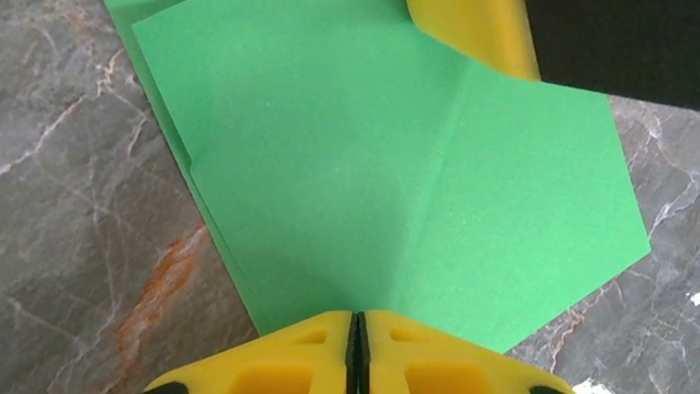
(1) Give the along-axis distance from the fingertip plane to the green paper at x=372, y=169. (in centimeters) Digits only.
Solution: 1.6
